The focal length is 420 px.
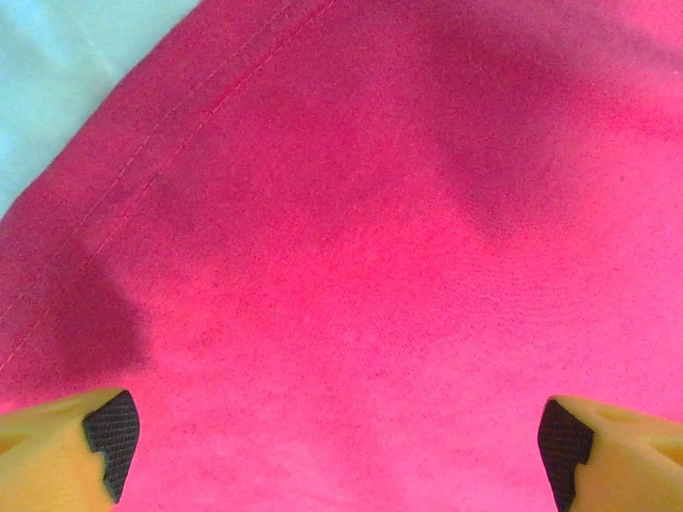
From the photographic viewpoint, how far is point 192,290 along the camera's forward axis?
4.14 inches

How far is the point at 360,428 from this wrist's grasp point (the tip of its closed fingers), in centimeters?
4.5

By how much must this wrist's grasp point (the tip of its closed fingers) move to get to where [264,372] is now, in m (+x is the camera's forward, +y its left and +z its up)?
(0.025, 0.021, 0.002)

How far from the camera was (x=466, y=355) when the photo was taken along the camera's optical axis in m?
0.14

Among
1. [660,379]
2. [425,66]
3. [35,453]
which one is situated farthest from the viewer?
[660,379]

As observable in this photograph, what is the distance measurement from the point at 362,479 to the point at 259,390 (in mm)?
52

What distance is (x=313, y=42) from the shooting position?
3.88 inches

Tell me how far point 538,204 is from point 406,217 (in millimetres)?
46

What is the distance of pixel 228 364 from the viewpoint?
114mm

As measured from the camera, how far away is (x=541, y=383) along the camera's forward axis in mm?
153

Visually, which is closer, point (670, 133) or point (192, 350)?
point (192, 350)

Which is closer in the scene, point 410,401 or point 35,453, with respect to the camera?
point 35,453

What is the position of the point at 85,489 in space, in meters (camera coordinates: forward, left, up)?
(0.078, 0.047, -0.043)

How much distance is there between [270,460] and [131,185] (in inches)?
3.48

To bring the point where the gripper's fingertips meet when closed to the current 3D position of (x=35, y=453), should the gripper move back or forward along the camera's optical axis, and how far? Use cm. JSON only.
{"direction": "back", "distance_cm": 2.8}

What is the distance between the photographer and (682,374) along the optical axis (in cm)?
17.7

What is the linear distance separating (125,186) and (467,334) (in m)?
0.11

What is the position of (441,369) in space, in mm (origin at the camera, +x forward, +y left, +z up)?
(137, -35, -36)

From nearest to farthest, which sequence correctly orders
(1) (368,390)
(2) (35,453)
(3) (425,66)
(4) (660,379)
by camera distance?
(2) (35,453) < (3) (425,66) < (1) (368,390) < (4) (660,379)

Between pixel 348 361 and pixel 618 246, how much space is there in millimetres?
104

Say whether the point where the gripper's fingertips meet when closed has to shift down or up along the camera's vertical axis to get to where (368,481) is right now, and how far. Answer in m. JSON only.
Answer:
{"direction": "down", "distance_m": 0.041}

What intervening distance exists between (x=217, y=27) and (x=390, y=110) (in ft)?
0.15

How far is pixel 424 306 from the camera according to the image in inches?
5.04

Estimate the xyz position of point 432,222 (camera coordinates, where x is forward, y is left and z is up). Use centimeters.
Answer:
(12.0, -2.8, 1.1)

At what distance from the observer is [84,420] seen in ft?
0.25

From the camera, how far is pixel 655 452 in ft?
0.22
